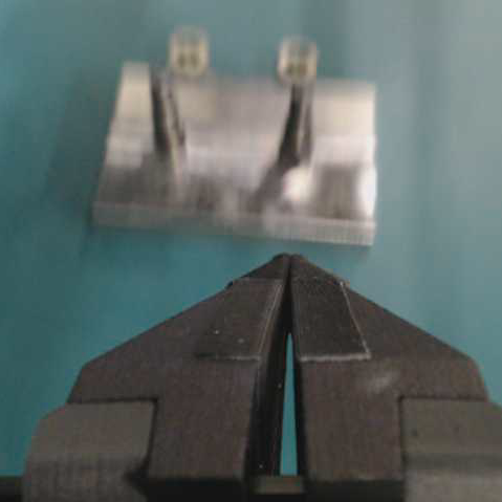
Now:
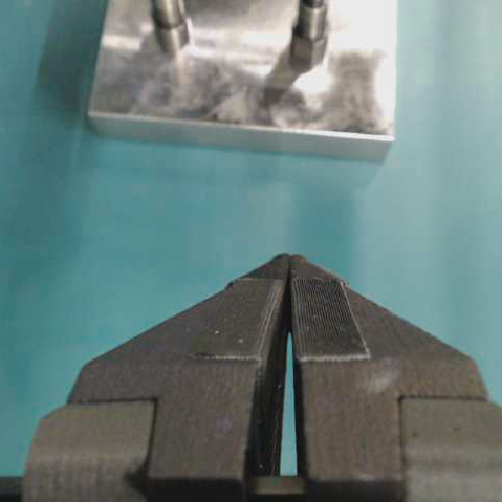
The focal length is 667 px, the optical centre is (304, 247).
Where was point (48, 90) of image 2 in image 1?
[55, 183]
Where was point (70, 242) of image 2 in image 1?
[73, 323]
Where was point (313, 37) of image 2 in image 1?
[301, 133]
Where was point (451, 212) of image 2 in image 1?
[431, 291]
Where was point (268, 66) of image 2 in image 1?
[260, 160]
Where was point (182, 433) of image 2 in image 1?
on the gripper
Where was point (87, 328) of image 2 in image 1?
hidden
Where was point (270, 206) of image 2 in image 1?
hidden
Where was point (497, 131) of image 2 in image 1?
[471, 217]
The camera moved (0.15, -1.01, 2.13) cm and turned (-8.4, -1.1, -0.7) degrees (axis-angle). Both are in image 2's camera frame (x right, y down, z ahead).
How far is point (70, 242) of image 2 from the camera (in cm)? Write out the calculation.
Same point in image 1: (73, 323)
Lens distortion: small
Without the rotation = (73, 323) rotated by (8.4, 1.1, 0.7) degrees = (88, 222)
Parallax in y = 222 − 242 = -20 px
Pixels from centre = 222 − 247 = -25 px
Depth = (focal length × move down − pixels from centre × move ahead) ÷ parallax = (667 × (-1.01) − (-25) × 2.13) ÷ (-20) = (-673.67 − (-53.25)) ÷ (-20) = -620.42 ÷ (-20) = 31.0 cm
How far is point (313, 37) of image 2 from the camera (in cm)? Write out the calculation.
Same point in image 1: (301, 133)
Lens distortion: small
Without the rotation = (301, 133) rotated by (8.4, 1.1, 0.7) degrees = (316, 29)
Parallax in y = 29 − 37 = -8 px, too small to triangulate
Estimated depth ≈ 31.8 cm
